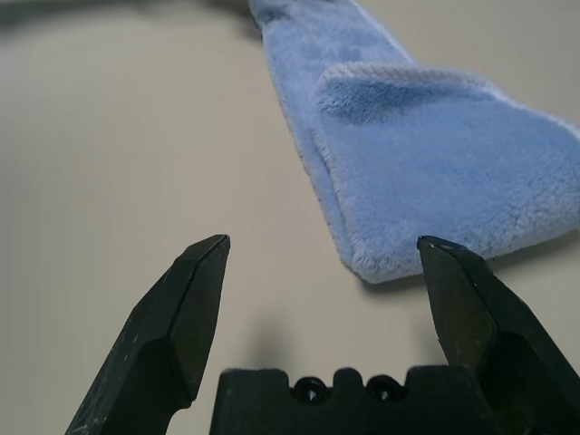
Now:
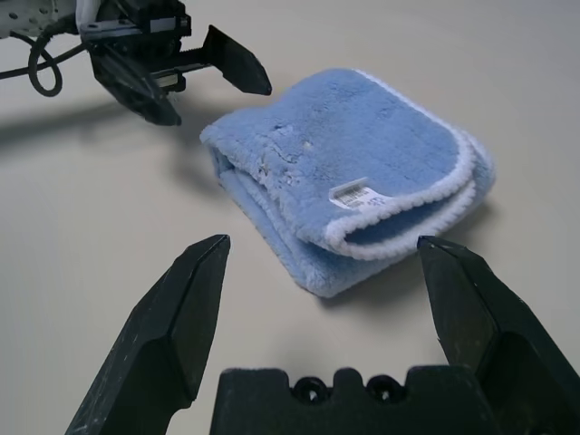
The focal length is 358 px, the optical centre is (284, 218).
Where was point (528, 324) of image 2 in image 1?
on the gripper
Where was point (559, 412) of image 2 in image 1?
on the gripper
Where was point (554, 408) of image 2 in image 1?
on the gripper
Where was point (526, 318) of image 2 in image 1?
on the gripper
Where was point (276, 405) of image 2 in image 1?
on the gripper
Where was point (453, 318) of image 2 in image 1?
on the gripper
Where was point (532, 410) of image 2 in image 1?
on the gripper
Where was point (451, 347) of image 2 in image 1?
on the gripper
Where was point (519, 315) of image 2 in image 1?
on the gripper
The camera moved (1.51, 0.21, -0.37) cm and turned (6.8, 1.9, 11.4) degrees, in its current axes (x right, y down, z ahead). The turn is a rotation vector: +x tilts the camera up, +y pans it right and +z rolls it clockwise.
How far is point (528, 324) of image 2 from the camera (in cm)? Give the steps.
Same point in image 1: it moves with the camera, so can't triangulate
Estimated depth ≈ 7.5 cm
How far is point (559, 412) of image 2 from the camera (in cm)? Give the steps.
Same point in image 1: it moves with the camera, so can't triangulate
Estimated depth ≈ 6.3 cm
